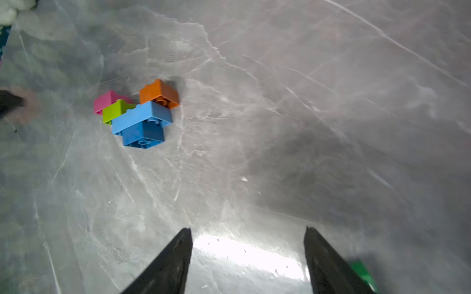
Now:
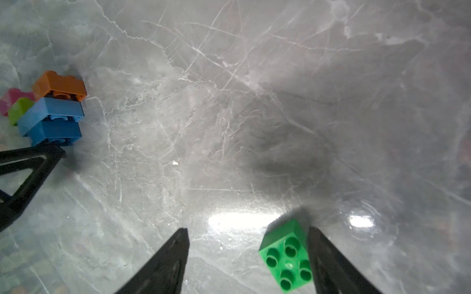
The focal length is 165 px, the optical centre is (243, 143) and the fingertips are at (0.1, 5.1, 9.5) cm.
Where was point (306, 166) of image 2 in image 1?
[379, 215]
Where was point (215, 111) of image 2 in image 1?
[296, 144]
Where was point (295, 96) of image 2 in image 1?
[378, 152]
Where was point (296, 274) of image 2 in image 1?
out of view
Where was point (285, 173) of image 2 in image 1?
[357, 216]
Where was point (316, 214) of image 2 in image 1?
[383, 262]
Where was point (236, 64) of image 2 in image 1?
[325, 111]
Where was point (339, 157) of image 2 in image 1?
[414, 215]
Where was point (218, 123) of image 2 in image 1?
[297, 155]
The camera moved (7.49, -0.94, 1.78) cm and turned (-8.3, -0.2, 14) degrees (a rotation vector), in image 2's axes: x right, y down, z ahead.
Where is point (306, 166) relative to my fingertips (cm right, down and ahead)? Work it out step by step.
Same point in image 1: (379, 215)
Lens distortion: small
Without the rotation = (379, 215) rotated by (8.3, 0.2, -14) degrees = (385, 155)
Parallax in x = 385 - 306 = 79 px
Pixels from centre = 385 - 243 = 142 px
Depth = (focal length · move right - pixels from centre · move ahead) / parallax = (165 · 7.49 - 142 · 1.78) / 79 = (1235.85 - 252.76) / 79 = 983.09 / 79 = 12.4 cm
Right of the camera = (x - centre x) · depth / focal length = (306 - 243) · 12.4 / 165 = 4.7 cm
Down from the camera = (y - centre y) · depth / focal length = (166 - 143) · 12.4 / 165 = 1.7 cm
From the fingertips = (right, down, depth) - fingertips = (4.7, 1.7, 12.4) - (0.1, 5.1, 9.5) = (4.6, -3.4, 2.9) cm
Would closing now pinch that exact spot? no
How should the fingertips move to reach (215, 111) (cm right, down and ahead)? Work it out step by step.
Same point in image 1: (296, 144)
Lens distortion: small
Without the rotation = (296, 144) rotated by (8.3, 0.2, -14) degrees = (293, 107)
Parallax in x = 293 - 215 = 78 px
Pixels from centre = 293 - 243 = 50 px
Depth = (focal length · move right - pixels from centre · move ahead) / parallax = (165 · 7.49 - 50 · 1.78) / 78 = (1235.85 - 89) / 78 = 1146.85 / 78 = 14.7 cm
Right of the camera ≈ -2.5 cm
Down from the camera ≈ -2.6 cm
From the fingertips = (right, down, depth) - fingertips = (-2.5, -2.6, 14.7) - (0.1, 5.1, 9.5) = (-2.6, -7.7, 5.2) cm
Would closing now pinch that exact spot? no
